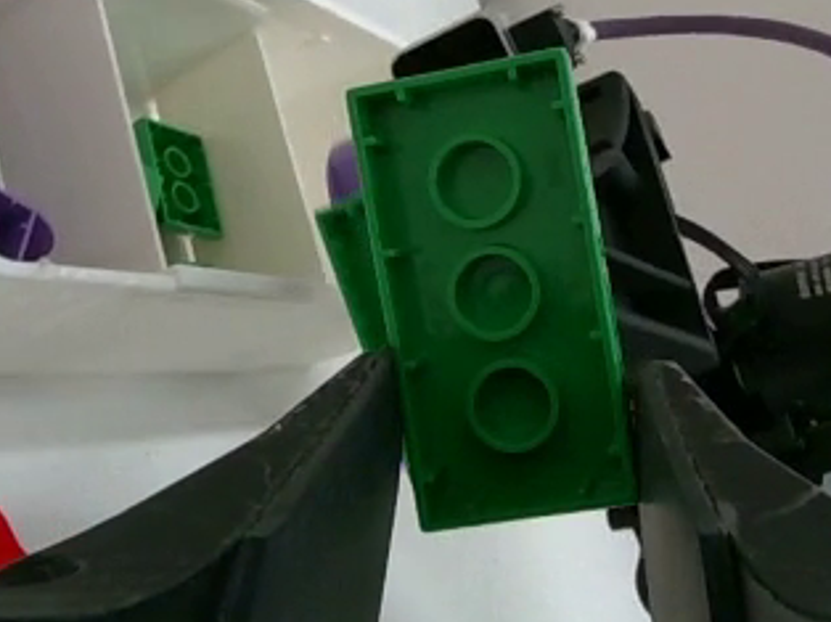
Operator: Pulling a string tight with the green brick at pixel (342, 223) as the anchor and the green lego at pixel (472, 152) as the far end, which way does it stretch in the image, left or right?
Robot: right
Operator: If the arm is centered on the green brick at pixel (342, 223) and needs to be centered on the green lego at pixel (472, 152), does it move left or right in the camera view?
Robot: right
